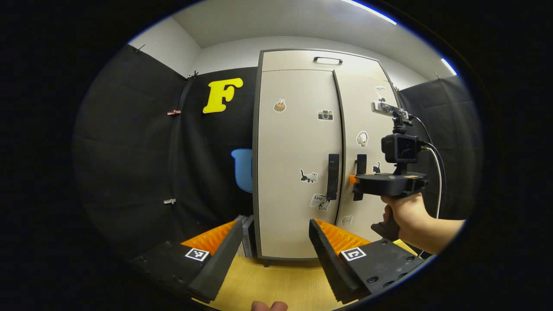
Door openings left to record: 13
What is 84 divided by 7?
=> It is 12.
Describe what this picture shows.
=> A fisheye view shows a gripper with orange-lined jaws in front of a pale, sticker-covered two-door cabinet, with a person's hand holding another camera-topped device on the right.
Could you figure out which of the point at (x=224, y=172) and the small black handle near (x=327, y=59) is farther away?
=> The point at (x=224, y=172)
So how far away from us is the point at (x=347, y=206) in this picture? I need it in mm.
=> Around 375 mm
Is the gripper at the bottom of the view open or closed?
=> It is open.
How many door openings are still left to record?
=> There are 13 door openings left to record.
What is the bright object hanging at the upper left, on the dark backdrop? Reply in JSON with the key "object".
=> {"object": "yellow letter F"}
